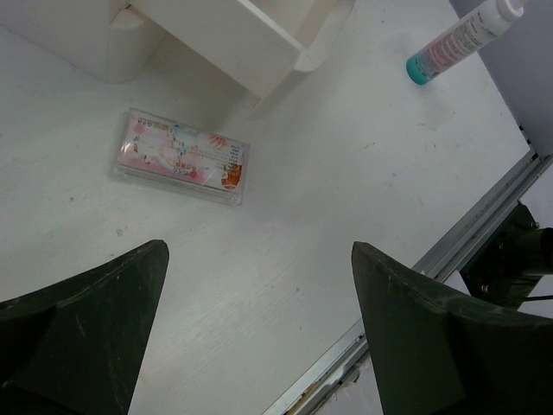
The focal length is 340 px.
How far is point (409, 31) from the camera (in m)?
0.514
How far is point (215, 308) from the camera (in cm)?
30.4
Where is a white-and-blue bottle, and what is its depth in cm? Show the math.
Position in the image: (462, 39)
Edges: (457, 22), (477, 49)
Size in pixels = √((477 - 457)² + (49 - 22)²) = 34 px
Real size ≈ 4.2 cm
Depth = focal length · real size / size in pixels = 340 · 4.2 / 34 = 42.0 cm
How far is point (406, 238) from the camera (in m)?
0.423
